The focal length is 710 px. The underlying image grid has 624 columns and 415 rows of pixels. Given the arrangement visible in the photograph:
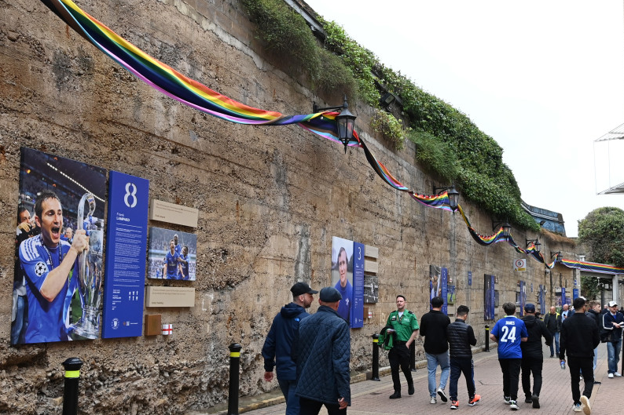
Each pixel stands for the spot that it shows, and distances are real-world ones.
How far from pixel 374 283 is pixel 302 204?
3.87 m

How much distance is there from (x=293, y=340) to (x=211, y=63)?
178 inches

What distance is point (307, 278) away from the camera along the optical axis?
473 inches

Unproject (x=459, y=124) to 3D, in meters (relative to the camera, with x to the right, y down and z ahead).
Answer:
(4.75, -2.67, 22.85)

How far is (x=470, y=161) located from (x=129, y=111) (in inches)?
676

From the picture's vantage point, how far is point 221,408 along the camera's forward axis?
929cm

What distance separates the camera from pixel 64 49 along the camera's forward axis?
7043 millimetres

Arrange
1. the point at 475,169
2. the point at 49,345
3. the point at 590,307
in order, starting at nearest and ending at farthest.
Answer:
1. the point at 49,345
2. the point at 590,307
3. the point at 475,169

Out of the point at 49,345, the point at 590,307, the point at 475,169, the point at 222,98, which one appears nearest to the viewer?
the point at 49,345

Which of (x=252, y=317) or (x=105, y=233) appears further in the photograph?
(x=252, y=317)

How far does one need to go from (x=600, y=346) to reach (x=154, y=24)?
89.8 ft

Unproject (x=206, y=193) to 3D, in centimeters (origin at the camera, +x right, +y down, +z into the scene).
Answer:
(-136, -18, 919)

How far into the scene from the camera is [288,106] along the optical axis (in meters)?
11.8

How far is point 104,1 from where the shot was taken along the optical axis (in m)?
7.71

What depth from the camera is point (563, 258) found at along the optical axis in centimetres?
4050

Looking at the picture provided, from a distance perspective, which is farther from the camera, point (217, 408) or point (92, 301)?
point (217, 408)

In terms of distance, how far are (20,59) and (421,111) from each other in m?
14.7

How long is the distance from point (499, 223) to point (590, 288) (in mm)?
32373

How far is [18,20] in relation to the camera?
21.4 feet

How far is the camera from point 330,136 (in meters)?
12.8

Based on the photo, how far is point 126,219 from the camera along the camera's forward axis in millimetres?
7703

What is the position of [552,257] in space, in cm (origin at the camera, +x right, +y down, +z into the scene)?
(1283, 270, 3764)

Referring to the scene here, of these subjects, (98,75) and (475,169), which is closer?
(98,75)
